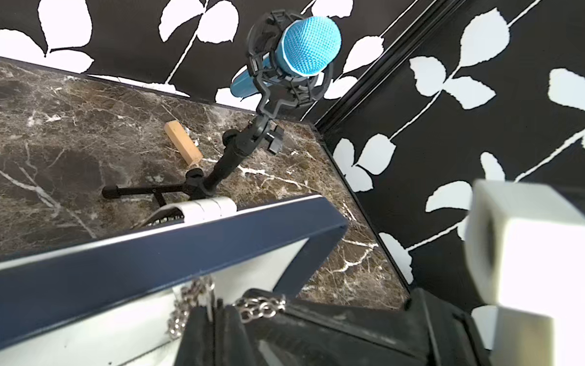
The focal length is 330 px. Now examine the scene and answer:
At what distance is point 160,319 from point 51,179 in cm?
24.9

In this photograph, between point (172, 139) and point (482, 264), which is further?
point (172, 139)

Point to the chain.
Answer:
[260, 305]

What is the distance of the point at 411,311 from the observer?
0.548ft

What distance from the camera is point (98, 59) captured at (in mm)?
457

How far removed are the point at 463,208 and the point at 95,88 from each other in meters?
0.696

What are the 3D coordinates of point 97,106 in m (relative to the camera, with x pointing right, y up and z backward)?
(-0.284, 0.103, -0.423)

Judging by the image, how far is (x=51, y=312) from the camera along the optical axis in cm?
9.9

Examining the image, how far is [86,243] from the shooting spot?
12.0 centimetres

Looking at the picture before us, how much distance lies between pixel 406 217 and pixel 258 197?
1.246ft

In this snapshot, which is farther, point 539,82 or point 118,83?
point 539,82

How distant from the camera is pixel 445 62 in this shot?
0.742 meters

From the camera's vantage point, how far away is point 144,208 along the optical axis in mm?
395

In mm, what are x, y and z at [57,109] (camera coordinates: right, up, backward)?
(-313, 89, -374)

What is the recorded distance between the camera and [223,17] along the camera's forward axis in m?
0.509

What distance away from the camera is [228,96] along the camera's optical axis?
2.181 feet

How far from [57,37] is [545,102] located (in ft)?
2.598

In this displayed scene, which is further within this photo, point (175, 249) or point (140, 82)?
point (140, 82)
